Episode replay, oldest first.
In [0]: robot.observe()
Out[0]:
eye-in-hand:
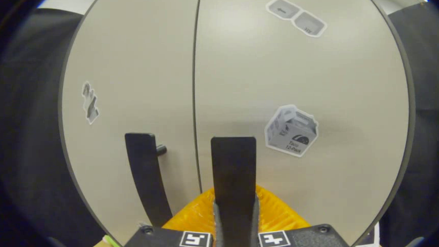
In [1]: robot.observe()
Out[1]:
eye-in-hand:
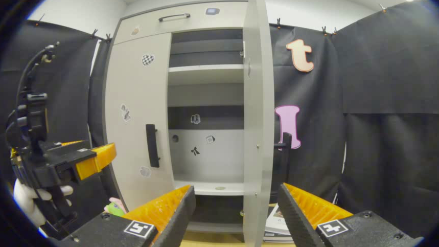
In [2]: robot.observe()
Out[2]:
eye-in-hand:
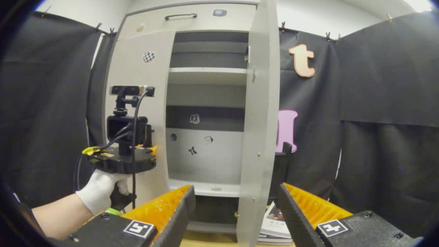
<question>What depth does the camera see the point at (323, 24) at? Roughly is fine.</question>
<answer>It's about 0.94 m away.</answer>
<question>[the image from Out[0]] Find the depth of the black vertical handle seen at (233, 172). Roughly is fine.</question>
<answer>I'd estimate 0.11 m.</answer>
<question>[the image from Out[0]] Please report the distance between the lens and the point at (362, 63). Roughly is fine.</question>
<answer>I'd estimate 0.11 m.</answer>
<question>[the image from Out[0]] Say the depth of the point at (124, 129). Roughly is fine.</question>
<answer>The point at (124, 129) sits about 0.16 m away.</answer>
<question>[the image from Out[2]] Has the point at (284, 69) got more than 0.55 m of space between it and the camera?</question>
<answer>Yes.</answer>
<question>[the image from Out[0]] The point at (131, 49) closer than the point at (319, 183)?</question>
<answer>No.</answer>
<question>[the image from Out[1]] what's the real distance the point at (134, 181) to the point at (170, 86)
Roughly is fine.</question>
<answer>Roughly 0.54 m.</answer>
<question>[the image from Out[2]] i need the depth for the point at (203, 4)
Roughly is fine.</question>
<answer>I'd estimate 0.45 m.</answer>
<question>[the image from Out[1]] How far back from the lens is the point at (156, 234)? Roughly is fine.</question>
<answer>That's 0.07 m.</answer>
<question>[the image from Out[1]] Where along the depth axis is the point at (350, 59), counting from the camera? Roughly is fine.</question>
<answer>Its depth is about 0.78 m.</answer>
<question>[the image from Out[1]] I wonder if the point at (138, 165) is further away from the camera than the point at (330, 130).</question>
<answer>No.</answer>
